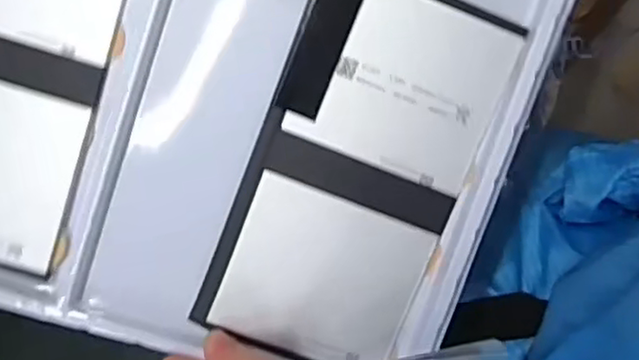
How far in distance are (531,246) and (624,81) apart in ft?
2.283

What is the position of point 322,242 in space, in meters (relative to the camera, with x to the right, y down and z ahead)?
(0.002, 0.028, 0.302)

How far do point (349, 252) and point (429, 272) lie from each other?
0.037 meters

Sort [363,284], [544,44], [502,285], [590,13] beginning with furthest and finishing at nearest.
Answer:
[590,13] → [502,285] → [363,284] → [544,44]

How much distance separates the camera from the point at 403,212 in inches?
11.75

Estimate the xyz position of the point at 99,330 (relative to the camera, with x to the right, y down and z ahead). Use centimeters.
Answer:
(-9.5, 6.5, 30.1)

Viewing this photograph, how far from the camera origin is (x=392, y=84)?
0.936 ft

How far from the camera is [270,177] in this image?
29.4 cm

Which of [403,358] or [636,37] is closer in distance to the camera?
[403,358]

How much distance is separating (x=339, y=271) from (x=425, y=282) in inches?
1.54

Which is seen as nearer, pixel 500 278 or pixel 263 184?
pixel 263 184

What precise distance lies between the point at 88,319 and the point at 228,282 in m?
0.062

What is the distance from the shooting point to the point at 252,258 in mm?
301

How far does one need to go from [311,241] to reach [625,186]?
0.242 metres

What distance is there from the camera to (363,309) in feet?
1.008

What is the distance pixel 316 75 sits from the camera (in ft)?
0.936

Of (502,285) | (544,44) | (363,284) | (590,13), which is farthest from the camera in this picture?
(590,13)

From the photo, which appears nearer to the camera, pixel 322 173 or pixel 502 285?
pixel 322 173

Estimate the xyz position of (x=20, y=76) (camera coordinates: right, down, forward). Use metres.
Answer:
(-0.126, -0.044, 0.290)

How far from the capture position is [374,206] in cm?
29.8

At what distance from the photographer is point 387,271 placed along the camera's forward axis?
304mm

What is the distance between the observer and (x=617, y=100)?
1.058 m

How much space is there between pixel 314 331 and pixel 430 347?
5.3cm
